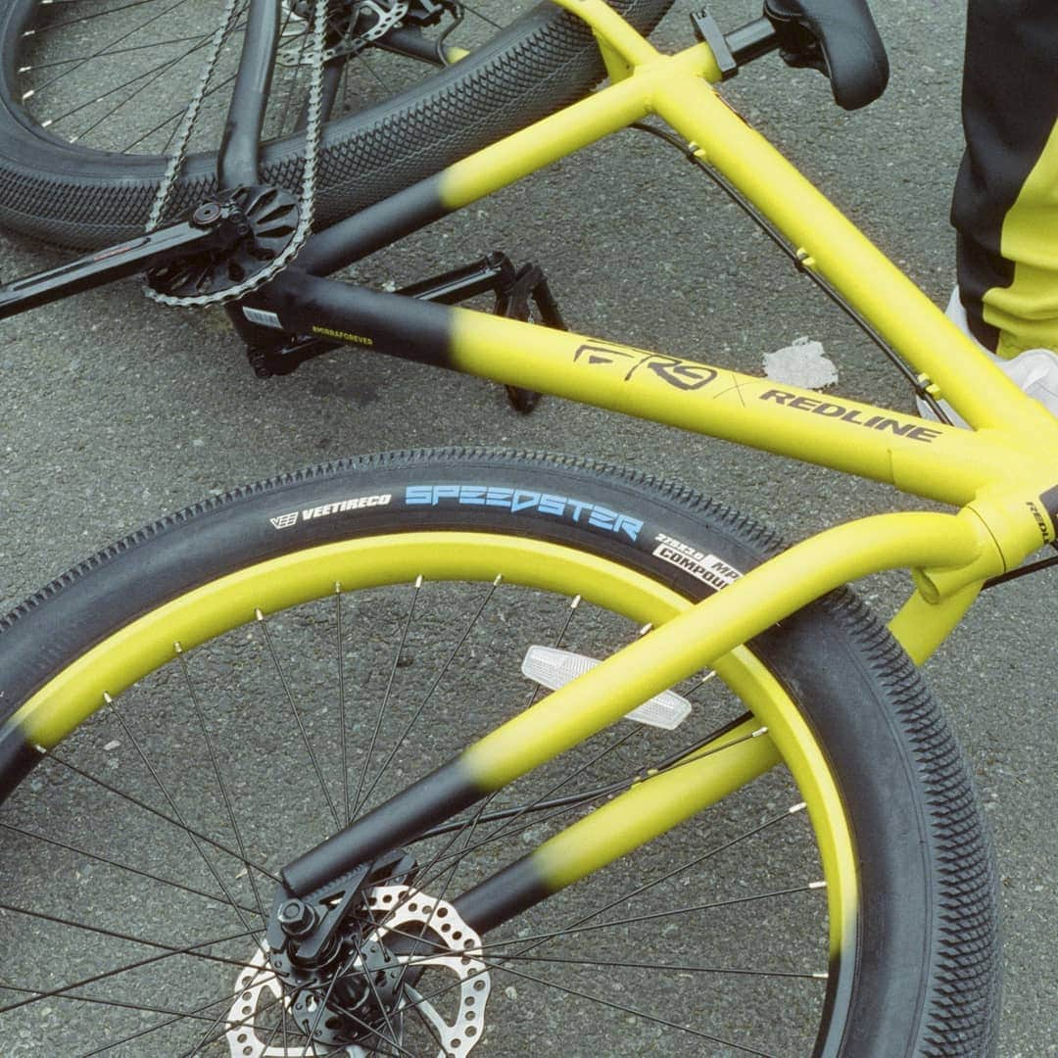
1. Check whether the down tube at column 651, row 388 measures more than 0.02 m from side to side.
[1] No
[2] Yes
[2] Yes
